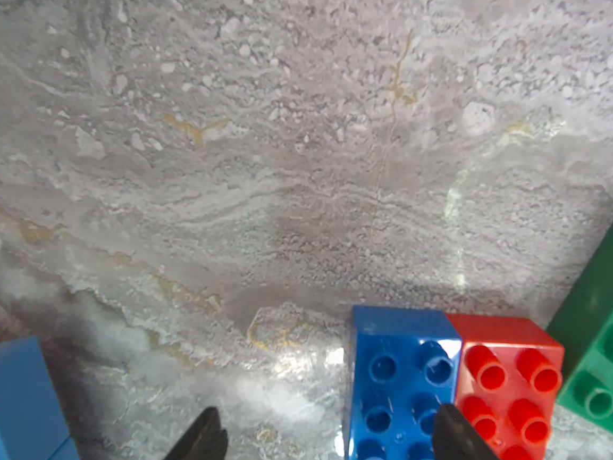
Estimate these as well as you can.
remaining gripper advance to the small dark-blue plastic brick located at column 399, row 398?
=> ~12mm.
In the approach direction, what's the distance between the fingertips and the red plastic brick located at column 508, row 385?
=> ~14mm.
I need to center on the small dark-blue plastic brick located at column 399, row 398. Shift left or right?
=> Right.
